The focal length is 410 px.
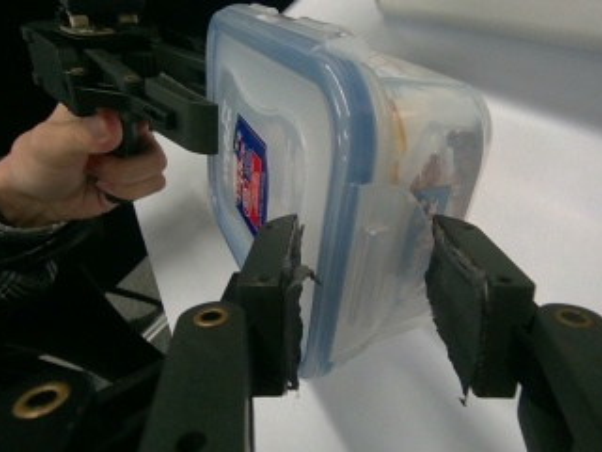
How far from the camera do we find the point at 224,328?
0.219 feet

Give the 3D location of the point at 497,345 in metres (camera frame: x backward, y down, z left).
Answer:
(-0.073, 0.022, -0.036)

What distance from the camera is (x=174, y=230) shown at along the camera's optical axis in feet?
1.170

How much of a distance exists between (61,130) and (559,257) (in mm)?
257

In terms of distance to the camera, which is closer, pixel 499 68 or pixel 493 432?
pixel 493 432

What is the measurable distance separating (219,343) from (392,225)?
0.050 m

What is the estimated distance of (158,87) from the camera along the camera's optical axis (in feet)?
0.583

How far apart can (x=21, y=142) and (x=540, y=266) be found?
28.7 centimetres

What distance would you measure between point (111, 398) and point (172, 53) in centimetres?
20.6

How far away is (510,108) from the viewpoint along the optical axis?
225 mm

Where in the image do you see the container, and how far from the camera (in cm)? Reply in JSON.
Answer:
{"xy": [309, 121], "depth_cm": 9.9}

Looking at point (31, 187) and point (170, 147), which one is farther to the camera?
point (170, 147)

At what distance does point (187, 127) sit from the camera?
0.577 ft

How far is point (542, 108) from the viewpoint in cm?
21.2

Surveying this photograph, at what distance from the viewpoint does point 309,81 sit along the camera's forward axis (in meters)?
0.096

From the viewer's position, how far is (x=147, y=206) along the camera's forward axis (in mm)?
407

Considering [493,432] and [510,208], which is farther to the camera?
[510,208]

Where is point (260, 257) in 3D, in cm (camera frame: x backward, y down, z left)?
(-8.4, 0.6, 0.8)
